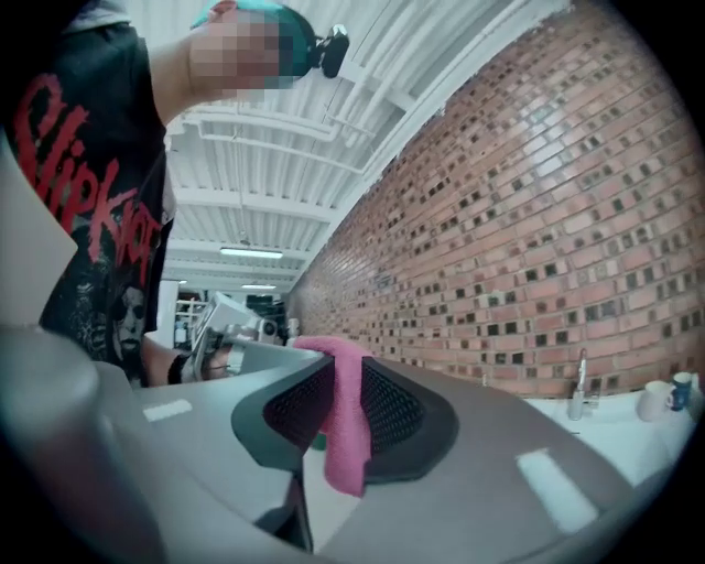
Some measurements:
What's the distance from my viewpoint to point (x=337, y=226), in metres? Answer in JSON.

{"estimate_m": 2.257}

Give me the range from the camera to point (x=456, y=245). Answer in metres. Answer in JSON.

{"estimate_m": 0.748}

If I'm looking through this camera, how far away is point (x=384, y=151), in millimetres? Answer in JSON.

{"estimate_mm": 1233}

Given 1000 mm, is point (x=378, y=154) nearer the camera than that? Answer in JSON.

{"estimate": false}

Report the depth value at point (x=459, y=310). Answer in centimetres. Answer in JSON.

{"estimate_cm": 70.7}

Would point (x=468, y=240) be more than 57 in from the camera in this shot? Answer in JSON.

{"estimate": false}

